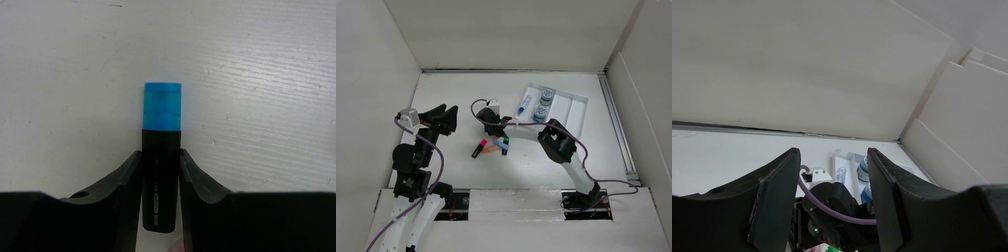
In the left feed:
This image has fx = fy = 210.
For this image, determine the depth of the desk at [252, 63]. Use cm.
14.4 centimeters.
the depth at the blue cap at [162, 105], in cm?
13.2 centimeters.
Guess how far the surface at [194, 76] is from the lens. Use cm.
14.9 centimeters.
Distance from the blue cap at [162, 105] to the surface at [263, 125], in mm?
73 millimeters.
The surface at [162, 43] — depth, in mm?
150 millimeters.
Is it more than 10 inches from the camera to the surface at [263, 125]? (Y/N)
N.
